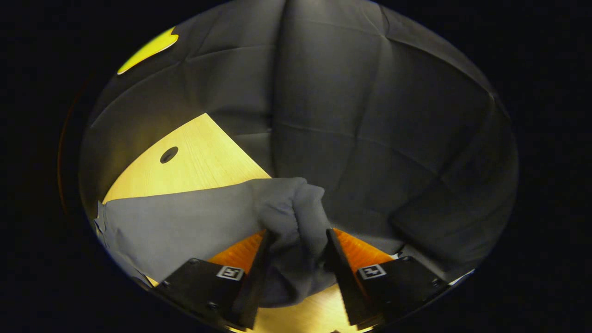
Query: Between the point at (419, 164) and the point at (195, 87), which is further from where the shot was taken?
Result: the point at (419, 164)
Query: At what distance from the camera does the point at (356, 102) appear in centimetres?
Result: 32.5 cm
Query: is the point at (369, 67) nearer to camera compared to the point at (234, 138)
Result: yes
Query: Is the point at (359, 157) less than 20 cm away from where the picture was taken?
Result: no
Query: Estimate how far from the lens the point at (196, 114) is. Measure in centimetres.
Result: 33.8 cm
